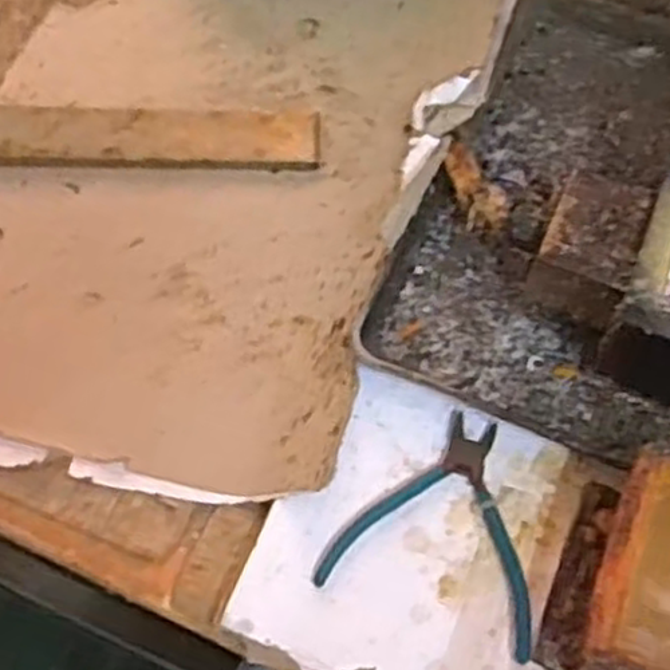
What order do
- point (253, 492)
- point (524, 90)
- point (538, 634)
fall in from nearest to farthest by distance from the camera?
point (538, 634) → point (253, 492) → point (524, 90)

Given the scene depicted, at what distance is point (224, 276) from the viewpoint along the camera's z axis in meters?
0.689

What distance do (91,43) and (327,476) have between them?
0.456 metres

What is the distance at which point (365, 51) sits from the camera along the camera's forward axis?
2.594 ft

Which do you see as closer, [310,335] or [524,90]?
[310,335]

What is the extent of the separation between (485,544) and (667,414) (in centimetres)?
15.8

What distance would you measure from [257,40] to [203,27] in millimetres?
51

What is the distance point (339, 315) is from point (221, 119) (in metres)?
0.200

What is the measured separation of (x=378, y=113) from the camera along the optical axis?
0.751 metres

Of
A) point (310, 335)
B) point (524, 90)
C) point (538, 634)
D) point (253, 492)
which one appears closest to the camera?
point (538, 634)

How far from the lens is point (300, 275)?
687mm

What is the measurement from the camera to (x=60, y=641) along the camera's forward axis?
129.1 centimetres

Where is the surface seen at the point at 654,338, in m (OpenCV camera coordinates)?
(0.192, 0.002, 0.563)

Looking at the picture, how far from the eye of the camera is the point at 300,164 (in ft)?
2.406

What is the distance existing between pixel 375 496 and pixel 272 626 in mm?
102

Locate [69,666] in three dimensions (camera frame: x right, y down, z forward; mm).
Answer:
(-366, 457, 1283)

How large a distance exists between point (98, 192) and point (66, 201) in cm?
2.5

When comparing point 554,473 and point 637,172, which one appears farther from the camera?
point 637,172

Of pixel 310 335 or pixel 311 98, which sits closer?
pixel 310 335

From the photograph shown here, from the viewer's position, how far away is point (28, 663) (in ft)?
4.170

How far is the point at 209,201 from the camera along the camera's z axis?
0.719 metres

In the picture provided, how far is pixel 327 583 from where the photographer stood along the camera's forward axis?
54.9 centimetres

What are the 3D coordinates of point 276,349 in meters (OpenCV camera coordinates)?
(-0.041, 0.010, 0.657)
